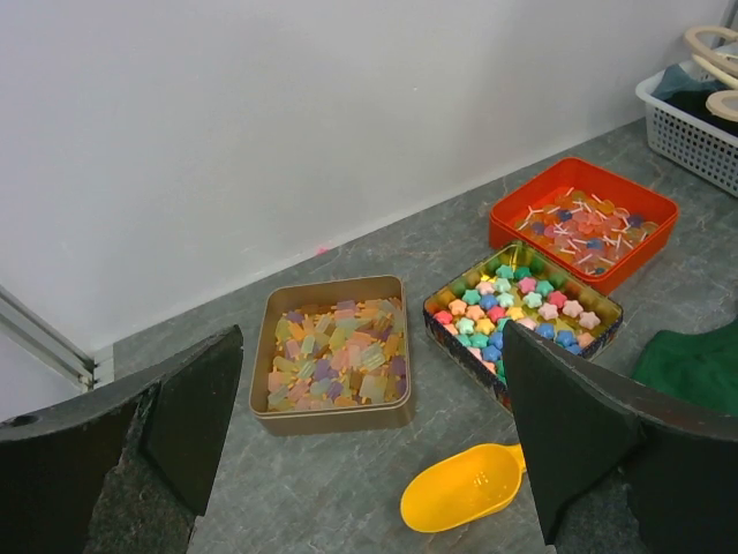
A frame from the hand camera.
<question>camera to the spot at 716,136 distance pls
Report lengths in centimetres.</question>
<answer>~59.8 cm</answer>
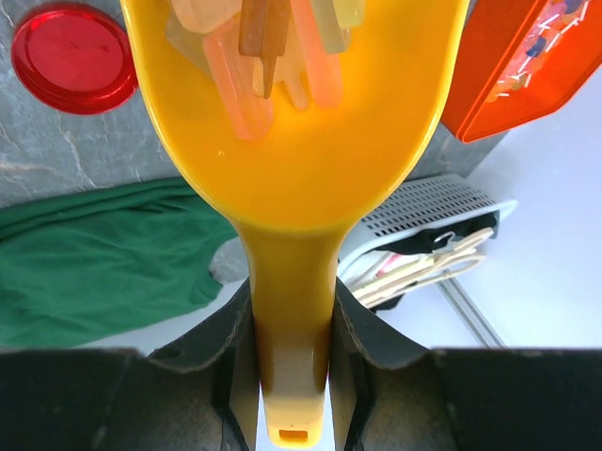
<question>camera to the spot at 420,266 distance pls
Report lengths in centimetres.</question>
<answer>~51.1 cm</answer>
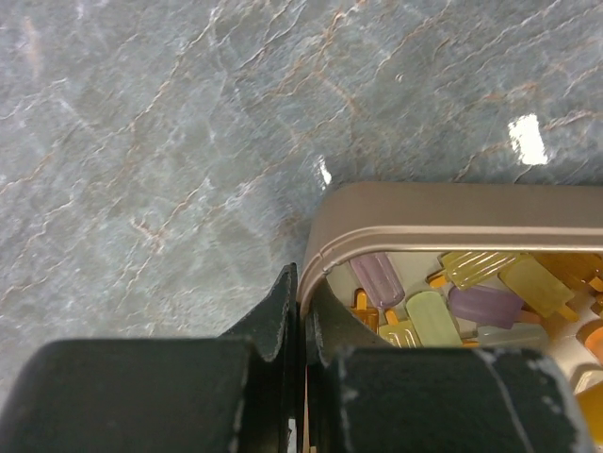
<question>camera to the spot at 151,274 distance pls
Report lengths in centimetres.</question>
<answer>~19.6 cm</answer>
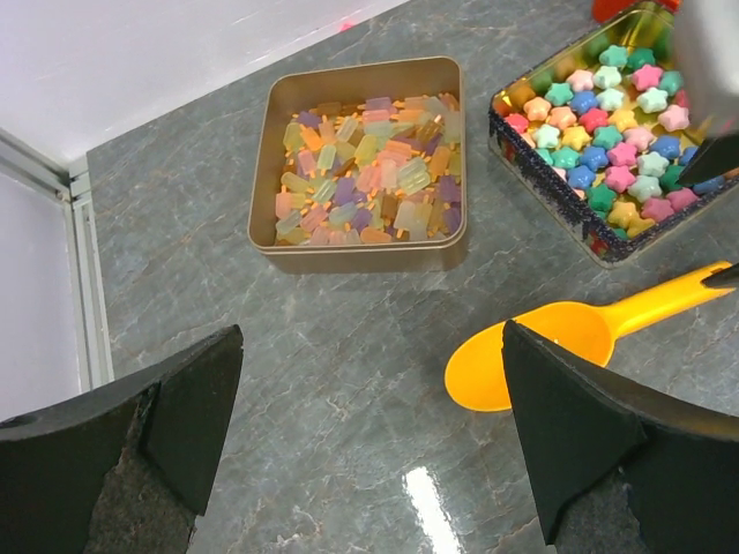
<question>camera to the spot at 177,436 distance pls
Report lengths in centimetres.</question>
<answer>~10.2 cm</answer>
